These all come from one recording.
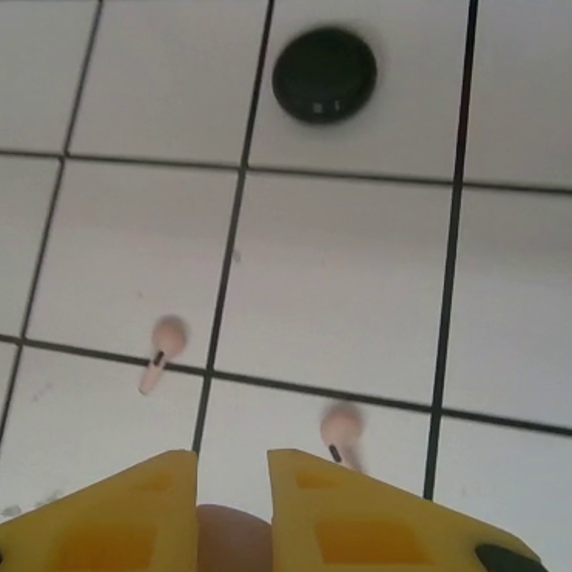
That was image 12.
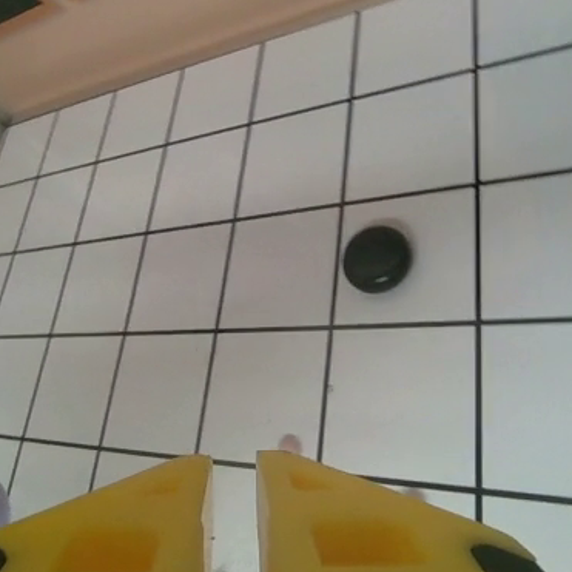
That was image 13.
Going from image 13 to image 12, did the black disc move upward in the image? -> Yes
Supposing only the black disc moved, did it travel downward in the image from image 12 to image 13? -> Yes
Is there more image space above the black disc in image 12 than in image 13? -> No
